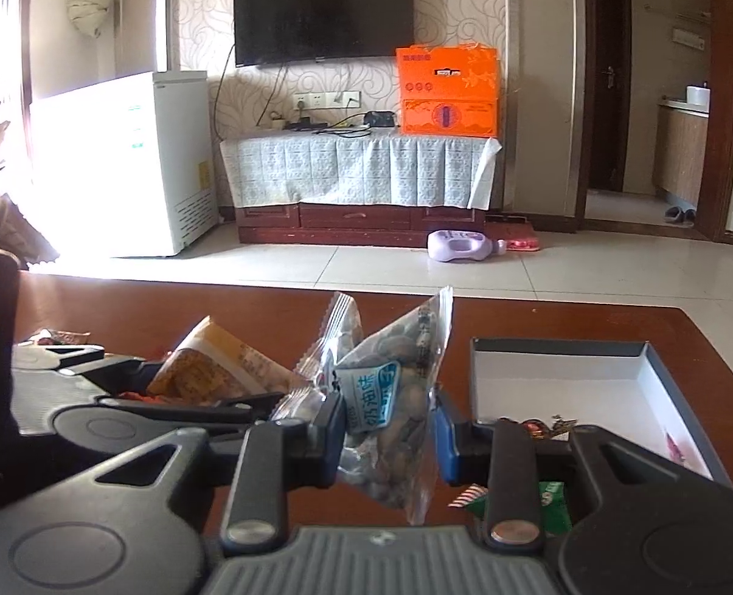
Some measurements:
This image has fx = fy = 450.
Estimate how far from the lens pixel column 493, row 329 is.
The depth is 473 mm.
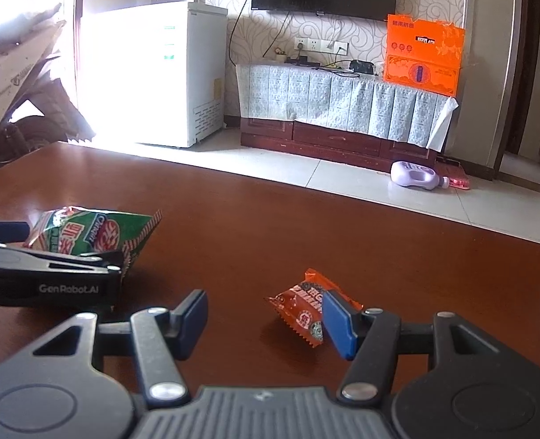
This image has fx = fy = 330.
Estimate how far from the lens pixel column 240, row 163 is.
The depth is 1771 mm.
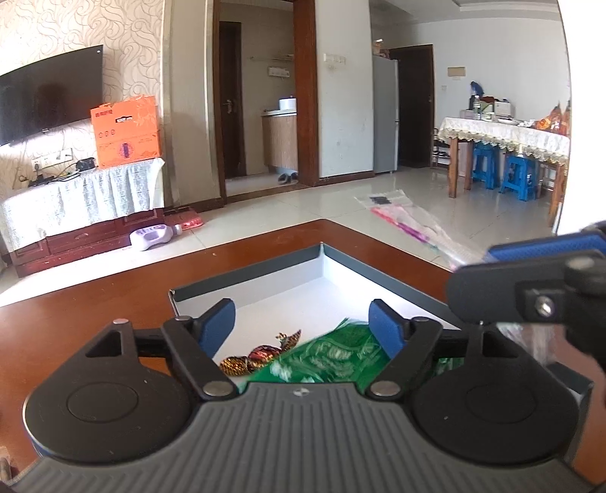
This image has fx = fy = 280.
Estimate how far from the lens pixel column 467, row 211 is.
The depth is 2073 mm.
